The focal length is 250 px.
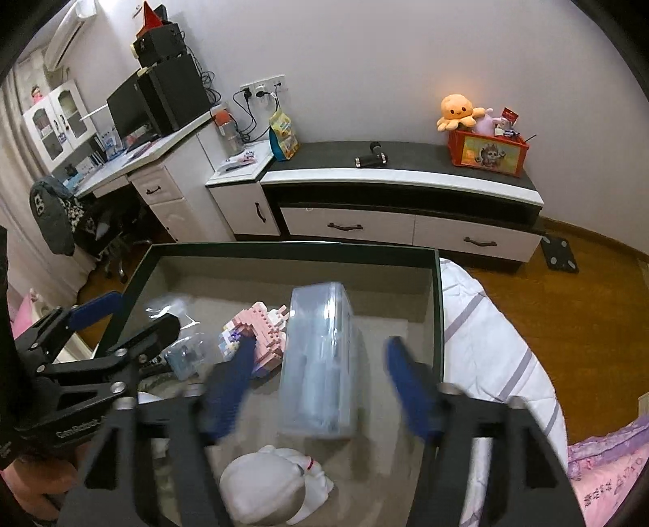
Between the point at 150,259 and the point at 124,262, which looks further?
the point at 124,262

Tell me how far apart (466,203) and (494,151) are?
0.867 ft

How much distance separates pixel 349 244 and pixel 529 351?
176 millimetres

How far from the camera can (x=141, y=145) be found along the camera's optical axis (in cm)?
102.6

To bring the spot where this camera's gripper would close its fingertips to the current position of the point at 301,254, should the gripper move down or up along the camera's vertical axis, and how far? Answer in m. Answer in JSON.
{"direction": "up", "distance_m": 0.055}

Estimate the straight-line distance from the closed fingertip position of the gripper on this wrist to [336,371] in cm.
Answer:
1.6

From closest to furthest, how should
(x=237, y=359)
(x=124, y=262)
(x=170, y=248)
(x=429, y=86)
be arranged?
(x=237, y=359), (x=170, y=248), (x=429, y=86), (x=124, y=262)

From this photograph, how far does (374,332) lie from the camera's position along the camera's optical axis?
18.8 cm

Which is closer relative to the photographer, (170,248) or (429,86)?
(170,248)

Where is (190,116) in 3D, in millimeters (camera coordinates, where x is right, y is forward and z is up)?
(-622, 899, 778)

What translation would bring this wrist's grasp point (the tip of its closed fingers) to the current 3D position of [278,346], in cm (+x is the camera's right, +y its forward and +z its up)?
(-3.0, 4.1, -1.1)

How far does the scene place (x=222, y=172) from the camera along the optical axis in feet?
3.497

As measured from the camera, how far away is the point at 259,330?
0.176 metres

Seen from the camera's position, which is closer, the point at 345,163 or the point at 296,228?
the point at 345,163

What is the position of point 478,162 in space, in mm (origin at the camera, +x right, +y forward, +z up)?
(636, 774, 464)

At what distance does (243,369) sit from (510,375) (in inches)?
7.33

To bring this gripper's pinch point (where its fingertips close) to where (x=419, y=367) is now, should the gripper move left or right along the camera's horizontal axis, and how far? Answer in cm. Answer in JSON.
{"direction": "right", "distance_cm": 3.8}

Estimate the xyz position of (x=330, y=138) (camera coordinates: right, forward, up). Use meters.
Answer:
(0.053, 1.113, 0.696)

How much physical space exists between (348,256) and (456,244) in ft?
3.123

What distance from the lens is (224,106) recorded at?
1.033 metres

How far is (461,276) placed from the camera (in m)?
0.207

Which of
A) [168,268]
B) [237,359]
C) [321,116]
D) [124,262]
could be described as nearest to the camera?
[237,359]

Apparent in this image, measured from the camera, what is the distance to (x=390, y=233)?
102.7cm

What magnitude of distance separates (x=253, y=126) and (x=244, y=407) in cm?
134.8

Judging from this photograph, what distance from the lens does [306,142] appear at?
1.159 m

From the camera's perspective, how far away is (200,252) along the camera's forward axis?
8.72 inches

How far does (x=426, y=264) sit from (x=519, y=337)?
0.109 m
